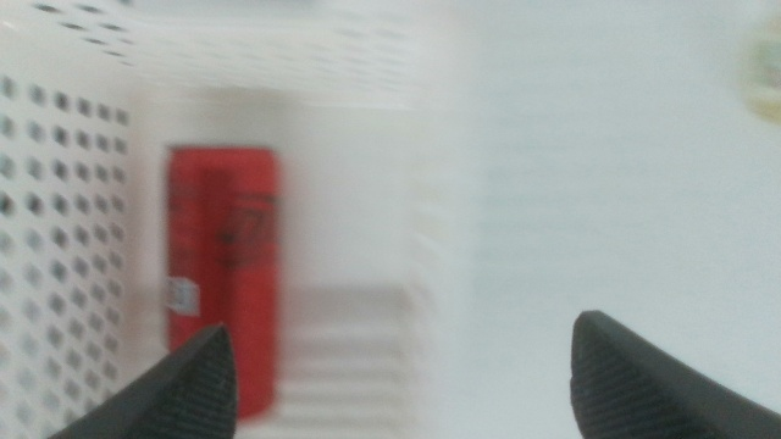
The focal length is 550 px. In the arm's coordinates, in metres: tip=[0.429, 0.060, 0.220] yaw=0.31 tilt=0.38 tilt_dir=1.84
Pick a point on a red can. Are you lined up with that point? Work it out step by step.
Red can: at (221, 177)
Spot straight below the gripper: (395, 276)
Error right in the image ≈ -0.080 m
Error up in the image ≈ 0.054 m
Image right, in the arm's axes = (cos(yaw), sin(yaw)) = (cos(0.31), sin(0.31)) = (0.952, 0.305)
Image up, in the arm's axes = (-sin(yaw), cos(yaw)) = (-0.305, 0.952)
Move = error right · image right + error up · image up = -0.080 · (0.952, 0.305) + 0.054 · (-0.305, 0.952) = (-0.093, 0.027) m
New position = tip + move = (0.429, 0.060) + (-0.093, 0.027) = (0.336, 0.087) m
Length of the move = √((-0.093)² + 0.027²) = 0.097 m
Lined up (within 0.02 m)? 0.097 ≥ 0.02, so no
